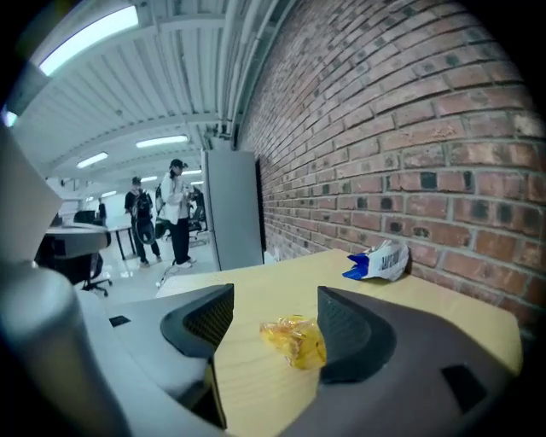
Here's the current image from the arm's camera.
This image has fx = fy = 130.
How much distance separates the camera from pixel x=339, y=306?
It's roughly 6.7 centimeters from the lens.
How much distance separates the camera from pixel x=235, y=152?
It's roughly 122.0 centimeters from the lens.
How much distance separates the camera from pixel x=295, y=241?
It's roughly 84.8 centimeters from the lens.
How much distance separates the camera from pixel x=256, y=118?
It's roughly 128.0 centimeters from the lens.
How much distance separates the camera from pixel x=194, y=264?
It's roughly 192.8 centimeters from the lens.
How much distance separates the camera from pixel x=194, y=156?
It's roughly 356.8 centimeters from the lens.
